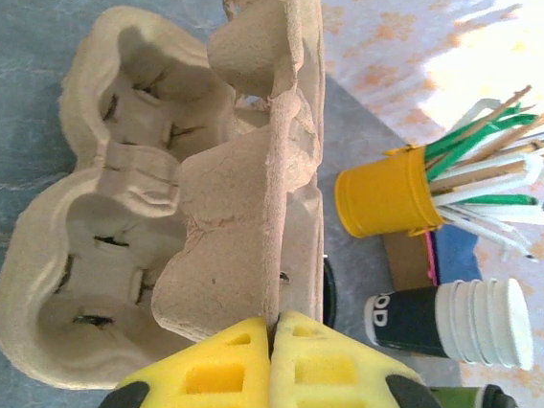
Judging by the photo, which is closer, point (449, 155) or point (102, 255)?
point (102, 255)

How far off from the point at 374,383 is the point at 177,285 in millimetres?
84

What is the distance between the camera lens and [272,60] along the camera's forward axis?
0.142 m

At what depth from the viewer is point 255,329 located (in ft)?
0.270

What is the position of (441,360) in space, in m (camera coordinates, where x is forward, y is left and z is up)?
(0.612, -0.275, -0.254)

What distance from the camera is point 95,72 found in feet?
0.647

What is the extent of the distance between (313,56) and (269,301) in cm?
9.8

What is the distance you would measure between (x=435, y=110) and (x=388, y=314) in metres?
0.394

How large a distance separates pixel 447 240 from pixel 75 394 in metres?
0.501

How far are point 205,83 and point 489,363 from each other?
376 millimetres

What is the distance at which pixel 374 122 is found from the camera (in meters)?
0.614

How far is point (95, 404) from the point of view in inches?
8.99

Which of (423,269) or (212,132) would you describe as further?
(423,269)

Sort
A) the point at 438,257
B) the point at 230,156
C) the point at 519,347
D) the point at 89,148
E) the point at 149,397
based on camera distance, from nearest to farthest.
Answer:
1. the point at 149,397
2. the point at 230,156
3. the point at 89,148
4. the point at 519,347
5. the point at 438,257

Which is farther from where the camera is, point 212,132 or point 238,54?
point 212,132

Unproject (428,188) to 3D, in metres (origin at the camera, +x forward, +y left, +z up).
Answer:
(0.419, -0.175, 0.018)

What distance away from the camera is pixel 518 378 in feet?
2.128

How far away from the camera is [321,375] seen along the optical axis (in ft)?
0.236

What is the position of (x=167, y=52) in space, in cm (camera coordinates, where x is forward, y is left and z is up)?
(24.2, 6.8, 9.9)

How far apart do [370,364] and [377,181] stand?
0.389 metres

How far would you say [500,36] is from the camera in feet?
1.614

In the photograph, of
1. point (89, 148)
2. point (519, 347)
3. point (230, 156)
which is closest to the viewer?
point (230, 156)

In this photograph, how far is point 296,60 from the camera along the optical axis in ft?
0.433
